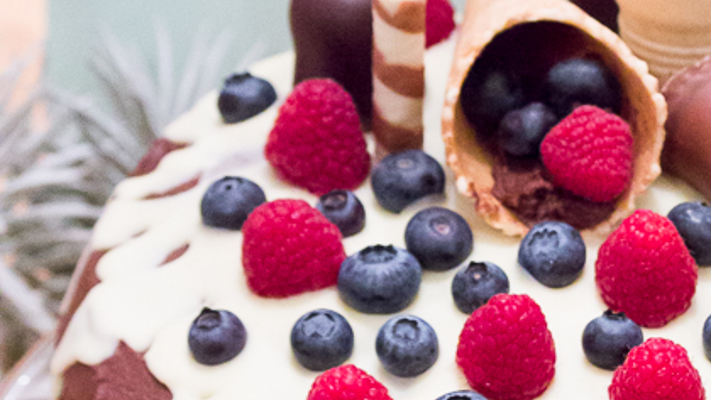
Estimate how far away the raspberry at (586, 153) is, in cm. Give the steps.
Edge pixels: (591, 105), (592, 202)
Real span ≈ 2.2 cm
Apparent span = sqrt((592 - 591)^2 + (202 - 105)^2) = 97 px
Focal length ≈ 4570 px
Distance = focal length * real span / apparent span = 4570 * 2.2 / 97 = 103.6 cm
